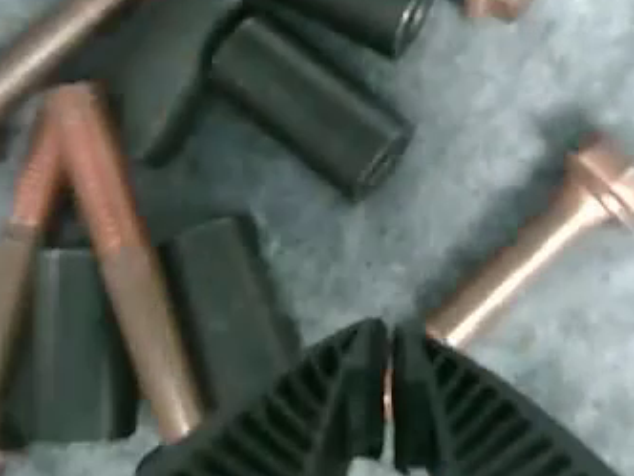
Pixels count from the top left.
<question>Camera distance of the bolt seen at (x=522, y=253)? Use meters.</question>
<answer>Close to 0.148 m.</answer>
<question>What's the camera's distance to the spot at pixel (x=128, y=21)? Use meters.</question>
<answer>About 0.166 m from the camera.</answer>
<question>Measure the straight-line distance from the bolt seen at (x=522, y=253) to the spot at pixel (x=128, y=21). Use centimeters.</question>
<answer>Roughly 8.5 cm.</answer>
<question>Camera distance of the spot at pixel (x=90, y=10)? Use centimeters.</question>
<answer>About 16.5 cm.</answer>
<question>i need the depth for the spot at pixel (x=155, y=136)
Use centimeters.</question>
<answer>Depth: 15.8 cm.</answer>
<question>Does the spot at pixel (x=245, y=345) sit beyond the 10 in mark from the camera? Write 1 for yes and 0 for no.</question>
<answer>0</answer>
